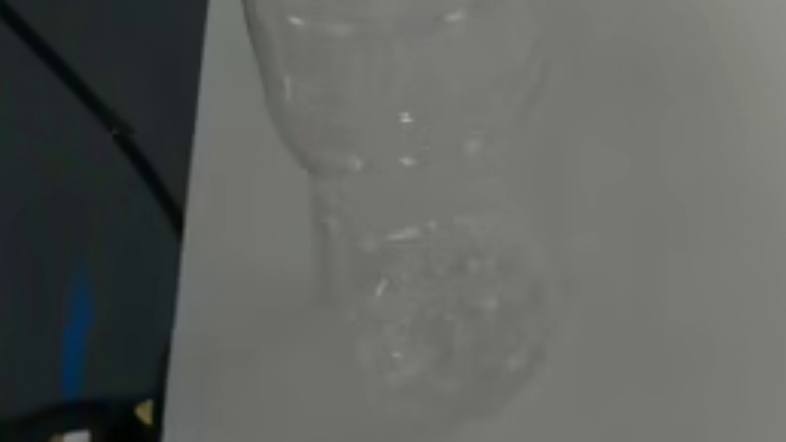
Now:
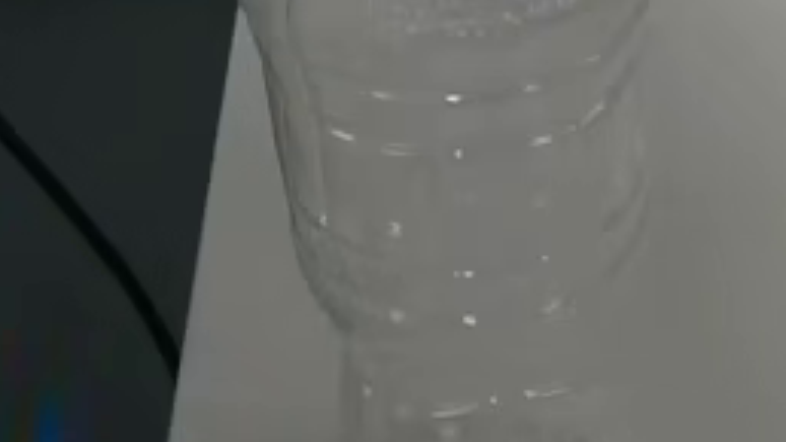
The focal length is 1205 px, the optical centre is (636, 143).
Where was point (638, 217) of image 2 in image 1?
[571, 84]
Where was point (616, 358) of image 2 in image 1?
[550, 201]
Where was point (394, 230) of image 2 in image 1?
[343, 93]
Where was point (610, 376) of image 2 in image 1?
[545, 216]
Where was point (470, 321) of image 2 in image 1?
[408, 162]
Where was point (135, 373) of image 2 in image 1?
[137, 251]
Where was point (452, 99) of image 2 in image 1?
out of view
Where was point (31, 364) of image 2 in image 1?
[38, 245]
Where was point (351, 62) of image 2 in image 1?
out of view
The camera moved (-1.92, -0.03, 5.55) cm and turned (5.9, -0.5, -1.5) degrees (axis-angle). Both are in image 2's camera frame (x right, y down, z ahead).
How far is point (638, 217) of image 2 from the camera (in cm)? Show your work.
In image 1: (571, 84)
Lens distortion: small
Without the rotation = (571, 84) rotated by (-5.9, 0.5, 1.5) degrees = (581, 207)
Disparity in x = 581 - 638 = -57 px
Pixels from centre = 581 - 636 = -55 px
Depth = (focal length × move right - pixels from centre × move ahead) / disparity = (1205 × (-1.92) - (-55) × 5.55) / (-57) = (-2313.6 - (-305.25)) / (-57) = -2008.35 / (-57) = 35.2 cm
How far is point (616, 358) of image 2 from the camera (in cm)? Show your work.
In image 1: (550, 201)
Lens distortion: small
Without the rotation = (550, 201) rotated by (-5.9, 0.5, 1.5) degrees = (557, 324)
Disparity in x = 557 - 616 = -59 px
Pixels from centre = 557 - 636 = -79 px
Depth = (focal length × move right - pixels from centre × move ahead) / disparity = (1205 × (-1.92) - (-79) × 5.55) / (-59) = (-2313.6 - (-438.45)) / (-59) = -1875.15 / (-59) = 31.8 cm
